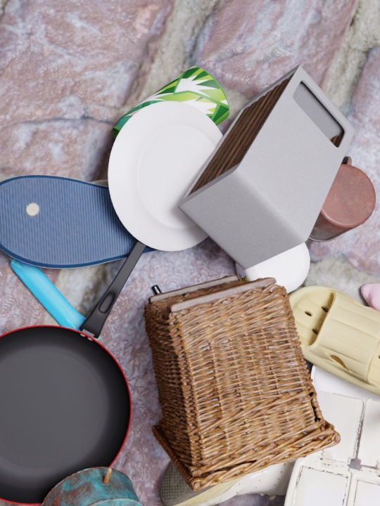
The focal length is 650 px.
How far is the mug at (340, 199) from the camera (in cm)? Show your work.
Edge pixels: (350, 158), (313, 241)
Actual size across the line of sight ≈ 12.6 cm
Apparent size = √((350 - 313)² + (241 - 158)²) = 91 px
Depth = focal length · actual size / apparent size = 650 · 12.6 / 91 = 90.0 cm
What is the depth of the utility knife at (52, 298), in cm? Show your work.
Edge pixels: (12, 258), (78, 329)
Actual size across the line of sight ≈ 12.4 cm
Apparent size = √((78 - 12)² + (329 - 258)²) = 97 px
Depth = focal length · actual size / apparent size = 650 · 12.4 / 97 = 83.1 cm
